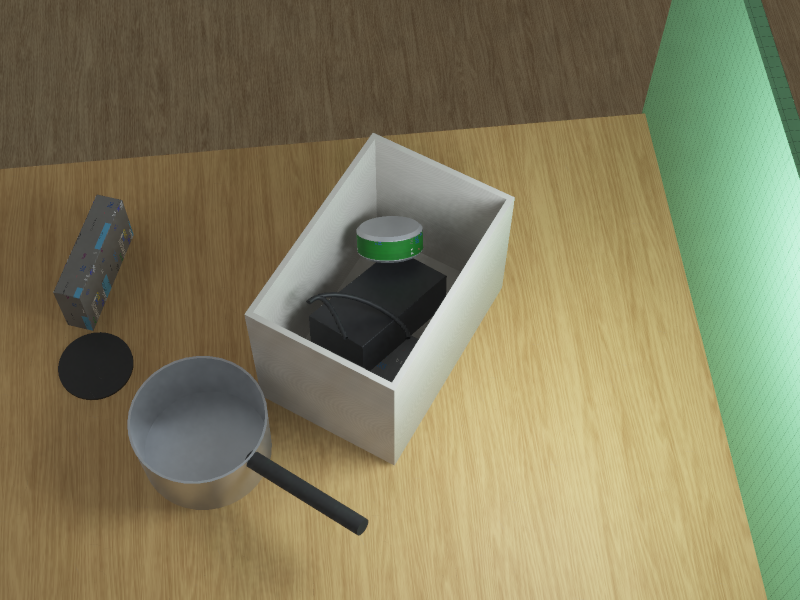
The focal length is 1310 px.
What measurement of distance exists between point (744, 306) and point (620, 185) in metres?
0.37

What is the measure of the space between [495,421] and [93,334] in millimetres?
548

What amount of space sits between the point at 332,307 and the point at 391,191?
8.79 inches

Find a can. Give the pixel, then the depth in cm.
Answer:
[389,239], 164.3 cm

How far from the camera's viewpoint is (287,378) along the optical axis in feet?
5.30

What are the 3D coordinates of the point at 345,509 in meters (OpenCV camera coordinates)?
(-0.063, 0.241, 1.512)

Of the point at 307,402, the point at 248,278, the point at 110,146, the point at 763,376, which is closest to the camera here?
the point at 763,376

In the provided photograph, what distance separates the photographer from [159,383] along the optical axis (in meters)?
1.65

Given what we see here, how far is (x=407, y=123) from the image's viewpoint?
2953 mm

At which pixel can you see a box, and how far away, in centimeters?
[94, 262], 171.0 centimeters

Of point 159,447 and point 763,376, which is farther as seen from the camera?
point 159,447

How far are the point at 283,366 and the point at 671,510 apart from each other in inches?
20.31

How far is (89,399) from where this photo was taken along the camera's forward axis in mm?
1709

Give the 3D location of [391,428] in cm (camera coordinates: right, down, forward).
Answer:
(-1.0, 15.4, 157.1)

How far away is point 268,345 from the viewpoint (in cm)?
156.2

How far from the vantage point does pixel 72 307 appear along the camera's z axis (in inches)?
67.43

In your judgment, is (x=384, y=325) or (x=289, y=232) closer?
(x=384, y=325)

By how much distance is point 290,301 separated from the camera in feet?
5.35

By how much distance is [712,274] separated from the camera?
168.2 cm
